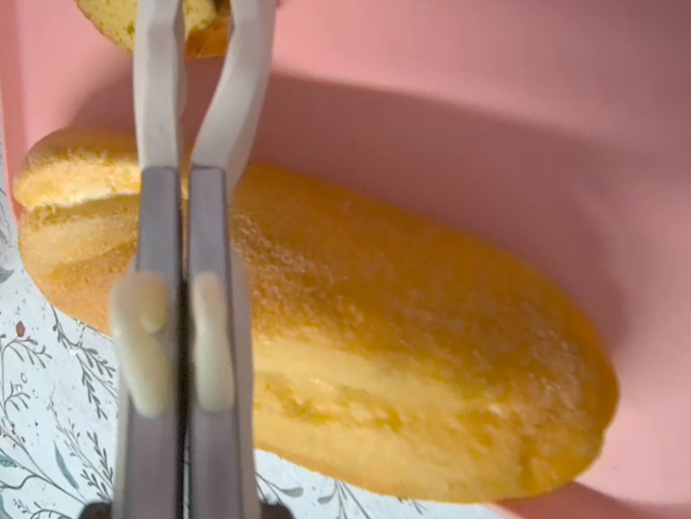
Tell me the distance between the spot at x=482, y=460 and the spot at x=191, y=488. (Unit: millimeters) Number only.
80
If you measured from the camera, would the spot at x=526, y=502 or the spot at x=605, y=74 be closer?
spot at x=605, y=74
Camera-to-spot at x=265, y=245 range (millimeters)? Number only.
134
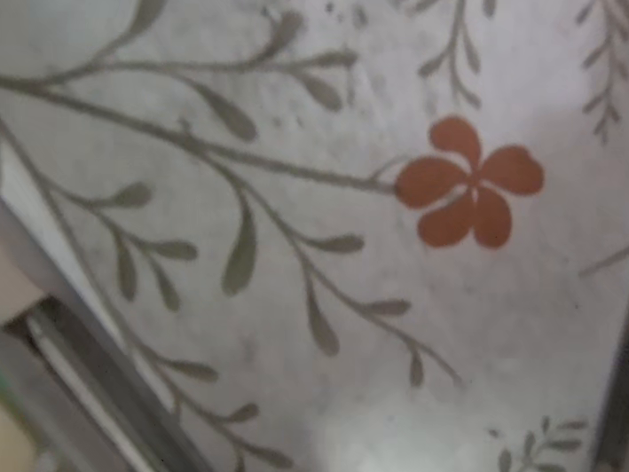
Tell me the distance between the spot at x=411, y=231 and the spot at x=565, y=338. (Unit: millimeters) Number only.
27
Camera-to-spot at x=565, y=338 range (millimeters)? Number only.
82
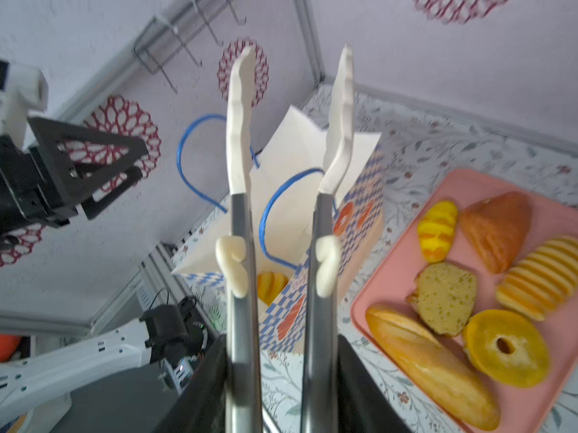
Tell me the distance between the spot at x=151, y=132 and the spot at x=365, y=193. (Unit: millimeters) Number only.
519
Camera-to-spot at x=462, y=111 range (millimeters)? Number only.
579
